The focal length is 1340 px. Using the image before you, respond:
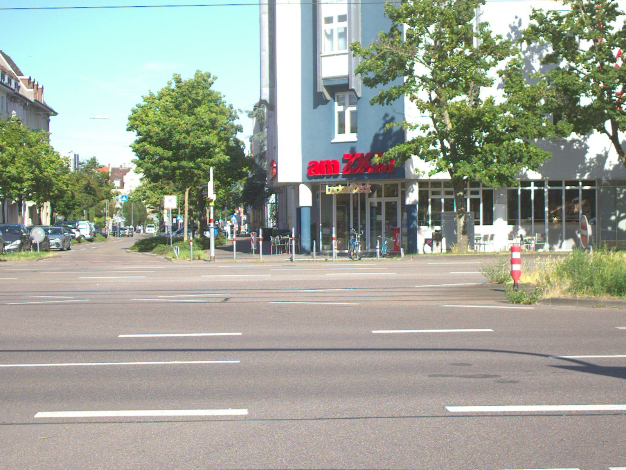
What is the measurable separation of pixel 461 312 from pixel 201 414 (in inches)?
369

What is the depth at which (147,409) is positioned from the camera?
1011 cm

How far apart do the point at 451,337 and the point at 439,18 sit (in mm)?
29799

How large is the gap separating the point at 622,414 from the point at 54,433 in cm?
408

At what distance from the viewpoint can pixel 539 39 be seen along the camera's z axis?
2048 inches

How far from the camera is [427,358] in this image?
13303 mm

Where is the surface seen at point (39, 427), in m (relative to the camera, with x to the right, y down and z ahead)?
(-1.91, 1.33, 9.38)

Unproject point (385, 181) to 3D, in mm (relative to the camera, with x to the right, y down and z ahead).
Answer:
(3074, -2227, 56841)

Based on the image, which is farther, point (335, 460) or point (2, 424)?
point (2, 424)

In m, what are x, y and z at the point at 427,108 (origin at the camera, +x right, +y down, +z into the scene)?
(4.60, -5.05, 53.91)

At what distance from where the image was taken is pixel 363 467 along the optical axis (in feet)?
25.8

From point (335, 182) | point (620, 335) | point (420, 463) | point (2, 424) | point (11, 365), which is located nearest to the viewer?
point (420, 463)

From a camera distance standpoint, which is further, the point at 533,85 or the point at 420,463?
the point at 533,85

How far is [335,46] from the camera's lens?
179 feet

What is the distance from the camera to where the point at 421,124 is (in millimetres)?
43427

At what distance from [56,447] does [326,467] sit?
1837 mm

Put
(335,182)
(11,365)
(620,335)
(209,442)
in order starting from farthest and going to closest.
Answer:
1. (335,182)
2. (620,335)
3. (11,365)
4. (209,442)

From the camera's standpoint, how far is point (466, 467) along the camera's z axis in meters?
7.92

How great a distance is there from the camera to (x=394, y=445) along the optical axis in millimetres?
8607

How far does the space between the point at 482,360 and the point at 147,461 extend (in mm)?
5624

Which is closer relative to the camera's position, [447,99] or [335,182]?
[447,99]

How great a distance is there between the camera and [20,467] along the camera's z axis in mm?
7986

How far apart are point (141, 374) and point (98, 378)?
409 mm
